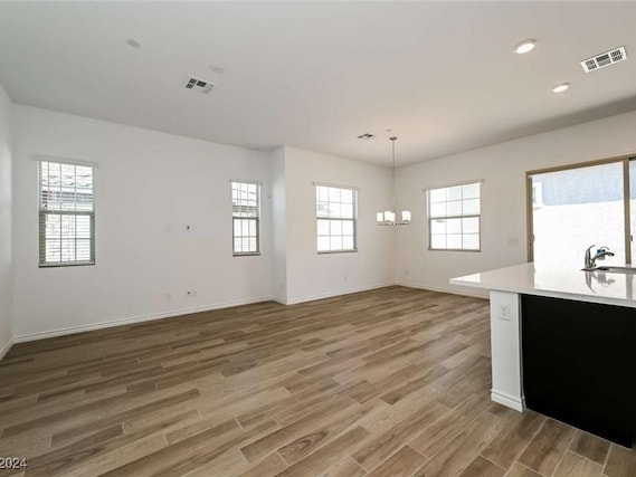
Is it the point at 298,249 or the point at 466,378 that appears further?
the point at 298,249

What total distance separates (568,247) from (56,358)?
7.43 metres

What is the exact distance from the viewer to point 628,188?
13.8 ft

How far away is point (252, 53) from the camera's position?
2750 mm

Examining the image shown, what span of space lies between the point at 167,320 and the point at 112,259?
1.23 meters

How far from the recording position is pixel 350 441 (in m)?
1.79

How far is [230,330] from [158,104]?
3.19 metres

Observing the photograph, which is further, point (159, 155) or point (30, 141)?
point (159, 155)

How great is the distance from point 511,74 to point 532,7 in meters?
1.02

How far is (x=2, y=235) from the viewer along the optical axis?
3.30 metres

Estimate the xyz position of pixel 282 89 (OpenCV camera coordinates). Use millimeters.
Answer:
(-424, -1778, 3446)

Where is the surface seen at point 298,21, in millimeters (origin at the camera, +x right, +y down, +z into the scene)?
(-153, -1773, 2354)

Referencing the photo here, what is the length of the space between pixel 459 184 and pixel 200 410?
609 centimetres

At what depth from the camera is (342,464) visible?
1611 millimetres

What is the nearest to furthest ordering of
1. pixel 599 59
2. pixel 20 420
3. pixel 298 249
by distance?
pixel 20 420, pixel 599 59, pixel 298 249

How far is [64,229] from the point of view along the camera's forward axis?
161 inches

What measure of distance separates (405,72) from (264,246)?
400 centimetres

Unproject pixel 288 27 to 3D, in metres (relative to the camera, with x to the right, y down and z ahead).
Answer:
(-0.24, -1.77, 2.42)

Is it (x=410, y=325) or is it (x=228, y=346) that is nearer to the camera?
(x=228, y=346)

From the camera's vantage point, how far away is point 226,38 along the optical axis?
8.38 feet

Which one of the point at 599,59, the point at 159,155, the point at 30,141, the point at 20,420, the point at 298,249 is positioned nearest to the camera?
the point at 20,420

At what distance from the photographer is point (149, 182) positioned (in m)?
4.70

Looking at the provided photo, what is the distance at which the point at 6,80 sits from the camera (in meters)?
3.24
